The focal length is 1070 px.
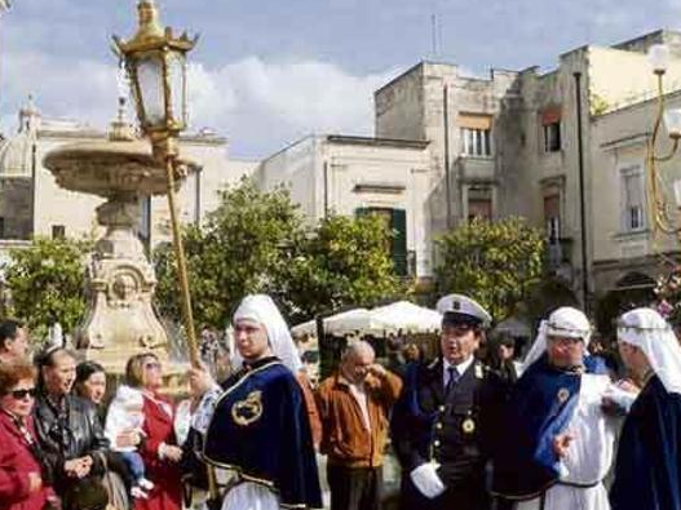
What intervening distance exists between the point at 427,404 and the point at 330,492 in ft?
7.53

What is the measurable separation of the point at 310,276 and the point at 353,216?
15.9 ft

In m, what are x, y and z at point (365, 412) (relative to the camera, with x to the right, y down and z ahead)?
(0.19, 1.21, 8.25)

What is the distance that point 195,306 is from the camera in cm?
3185

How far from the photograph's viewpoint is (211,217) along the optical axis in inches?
1371

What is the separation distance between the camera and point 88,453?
6.00m

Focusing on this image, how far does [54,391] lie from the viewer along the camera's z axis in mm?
6181

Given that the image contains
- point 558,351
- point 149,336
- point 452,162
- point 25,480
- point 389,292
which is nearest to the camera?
point 25,480

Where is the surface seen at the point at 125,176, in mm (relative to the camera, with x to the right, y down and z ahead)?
(-2386, -880, 12026)

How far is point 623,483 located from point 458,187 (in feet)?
111

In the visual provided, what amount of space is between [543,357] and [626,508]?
3.78ft

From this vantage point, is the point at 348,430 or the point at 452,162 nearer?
the point at 348,430

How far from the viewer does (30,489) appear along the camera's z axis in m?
5.22

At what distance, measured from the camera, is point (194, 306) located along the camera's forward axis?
3149 centimetres

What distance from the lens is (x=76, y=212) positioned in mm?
42646

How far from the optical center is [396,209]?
38641 mm

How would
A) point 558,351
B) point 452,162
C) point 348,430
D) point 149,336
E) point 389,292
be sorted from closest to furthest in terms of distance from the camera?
point 558,351
point 348,430
point 149,336
point 389,292
point 452,162

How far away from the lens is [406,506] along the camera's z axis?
6720 mm

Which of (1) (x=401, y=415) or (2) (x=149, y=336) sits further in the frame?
(2) (x=149, y=336)

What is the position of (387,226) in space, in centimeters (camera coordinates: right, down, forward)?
(150, -91, 3439)

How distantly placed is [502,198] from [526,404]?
3350 cm

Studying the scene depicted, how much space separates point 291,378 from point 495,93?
34.6 m

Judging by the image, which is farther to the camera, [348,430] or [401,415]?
[348,430]
